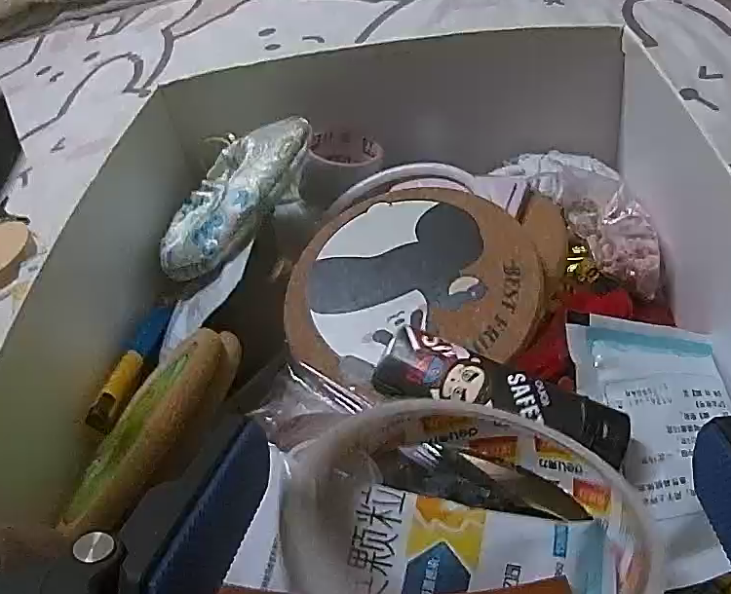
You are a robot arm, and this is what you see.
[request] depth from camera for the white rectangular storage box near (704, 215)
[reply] 20.1cm
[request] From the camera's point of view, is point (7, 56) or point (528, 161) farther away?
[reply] Point (7, 56)
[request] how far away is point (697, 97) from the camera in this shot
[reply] 39.4cm
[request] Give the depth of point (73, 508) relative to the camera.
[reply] 17.8cm
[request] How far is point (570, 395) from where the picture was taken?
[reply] 16.8cm
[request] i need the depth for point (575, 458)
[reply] 14.7cm
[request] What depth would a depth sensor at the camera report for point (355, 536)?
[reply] 13.4cm
